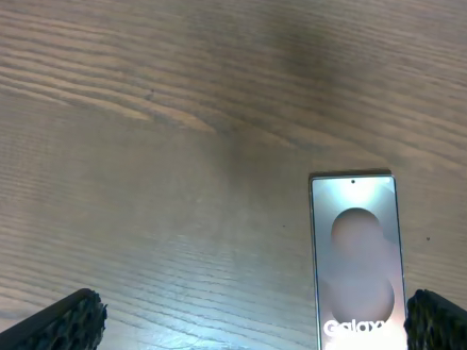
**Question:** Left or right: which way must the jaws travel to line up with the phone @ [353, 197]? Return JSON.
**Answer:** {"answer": "right"}

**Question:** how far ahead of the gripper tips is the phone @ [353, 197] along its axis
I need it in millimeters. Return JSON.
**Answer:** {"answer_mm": 199}

